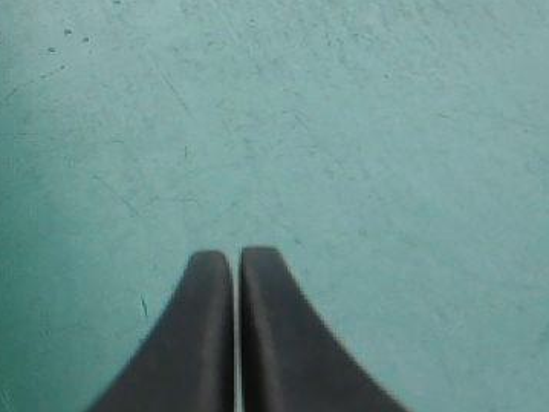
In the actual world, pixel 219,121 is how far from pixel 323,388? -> 25.6 centimetres
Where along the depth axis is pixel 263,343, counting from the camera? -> 9.1 centimetres
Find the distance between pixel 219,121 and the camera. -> 33.0 centimetres
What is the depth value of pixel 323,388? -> 8.1 centimetres
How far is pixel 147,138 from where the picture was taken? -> 32.4 centimetres
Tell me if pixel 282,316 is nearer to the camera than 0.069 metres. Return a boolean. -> false
